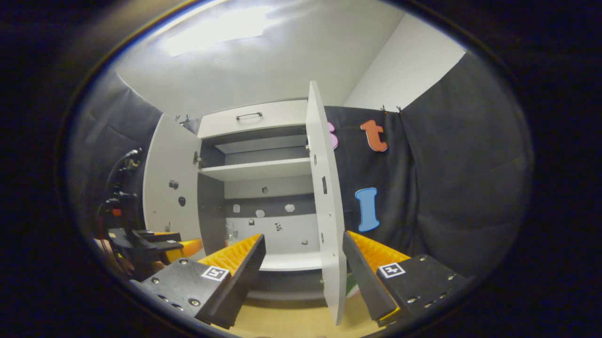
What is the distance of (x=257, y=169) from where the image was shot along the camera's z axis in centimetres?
57.7

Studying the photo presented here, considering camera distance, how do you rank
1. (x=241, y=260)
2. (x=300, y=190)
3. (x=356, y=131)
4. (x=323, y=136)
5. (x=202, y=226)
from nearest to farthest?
(x=241, y=260) < (x=323, y=136) < (x=202, y=226) < (x=300, y=190) < (x=356, y=131)

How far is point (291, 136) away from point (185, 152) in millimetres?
464

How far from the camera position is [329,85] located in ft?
6.27

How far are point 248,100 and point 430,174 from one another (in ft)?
8.29

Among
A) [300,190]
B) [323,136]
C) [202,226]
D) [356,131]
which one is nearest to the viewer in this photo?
[323,136]

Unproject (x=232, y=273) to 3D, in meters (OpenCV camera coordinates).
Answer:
(-0.046, 0.076, 0.071)

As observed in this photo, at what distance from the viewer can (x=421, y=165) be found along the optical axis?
2.769 ft

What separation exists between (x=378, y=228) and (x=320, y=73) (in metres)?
2.14

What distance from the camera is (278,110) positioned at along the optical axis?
593 mm

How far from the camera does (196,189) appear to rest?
19.13 inches

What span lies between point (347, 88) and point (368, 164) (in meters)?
1.82

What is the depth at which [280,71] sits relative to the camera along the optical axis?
155.0 centimetres

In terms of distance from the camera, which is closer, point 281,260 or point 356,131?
point 281,260

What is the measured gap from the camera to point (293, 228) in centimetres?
74.1

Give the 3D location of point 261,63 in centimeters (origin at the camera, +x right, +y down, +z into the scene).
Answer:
(-50.1, -153.8, 135.1)

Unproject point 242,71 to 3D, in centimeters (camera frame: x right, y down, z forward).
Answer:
(-76.1, -148.3, 142.8)

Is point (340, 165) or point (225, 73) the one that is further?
point (225, 73)

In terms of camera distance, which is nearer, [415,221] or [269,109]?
[269,109]

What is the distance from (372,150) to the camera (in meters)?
0.93

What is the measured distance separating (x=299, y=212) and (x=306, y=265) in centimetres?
32.6

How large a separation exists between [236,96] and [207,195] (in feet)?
6.64

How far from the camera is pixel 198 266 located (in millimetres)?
62
